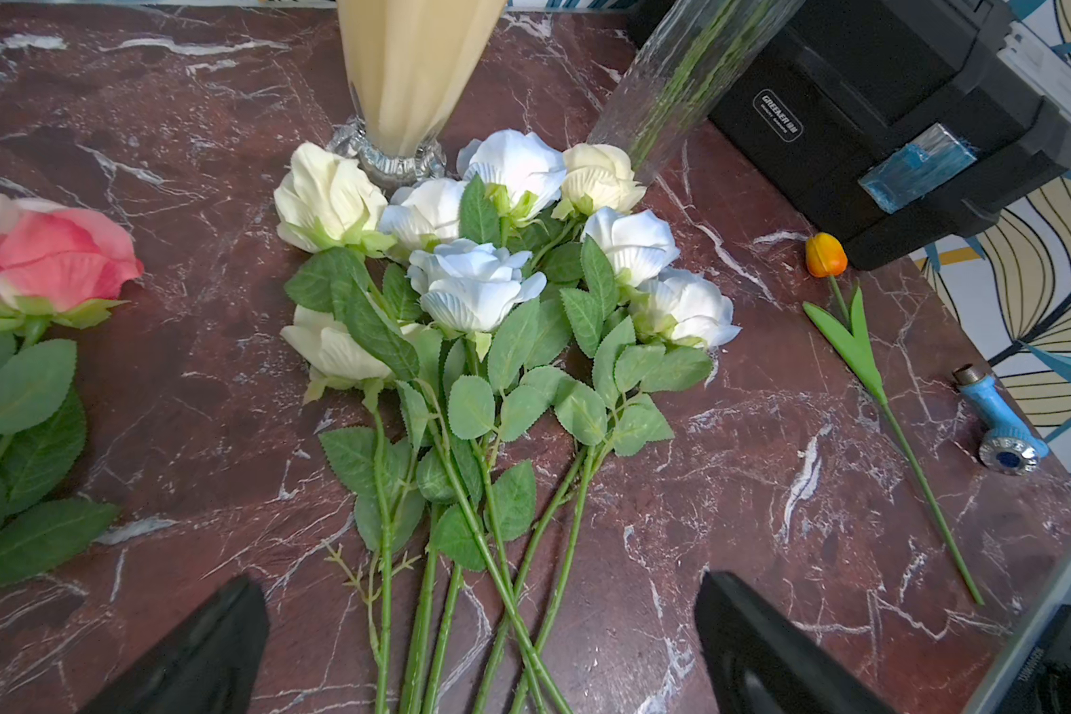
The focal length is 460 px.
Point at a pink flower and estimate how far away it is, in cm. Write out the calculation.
Position in the image: (31, 246)
Opposite edges: (33, 297), (53, 202)
Apparent span = sqrt((53 - 33)^2 + (297 - 202)^2) = 97 px
True span: about 4.7 cm
Depth = focal length * true span / apparent span = 460 * 4.7 / 97 = 22.3 cm
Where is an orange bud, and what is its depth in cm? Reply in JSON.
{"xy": [828, 260], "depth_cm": 47.7}
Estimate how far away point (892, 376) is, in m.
0.477
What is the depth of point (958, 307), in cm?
60.2
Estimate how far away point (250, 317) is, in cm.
29.5
